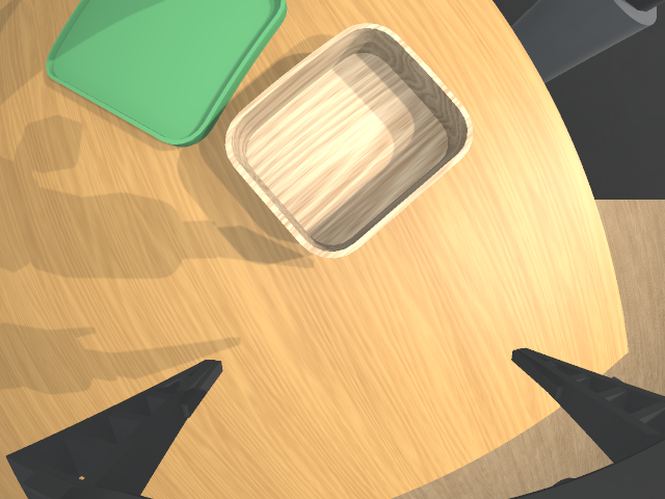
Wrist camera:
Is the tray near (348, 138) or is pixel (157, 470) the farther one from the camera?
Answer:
Pixel (157, 470) is farther.
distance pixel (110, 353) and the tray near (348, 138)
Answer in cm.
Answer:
Somewhere around 23.2 cm.
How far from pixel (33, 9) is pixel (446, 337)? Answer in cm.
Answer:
Roughly 46.6 cm.
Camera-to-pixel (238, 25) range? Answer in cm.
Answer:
I'd say 18.7 cm.
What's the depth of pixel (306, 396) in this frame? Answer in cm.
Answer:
About 21.8 cm from the camera.
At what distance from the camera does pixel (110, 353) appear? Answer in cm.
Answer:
It's about 21.6 cm away.
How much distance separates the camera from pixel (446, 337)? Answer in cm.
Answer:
Approximately 21.3 cm.
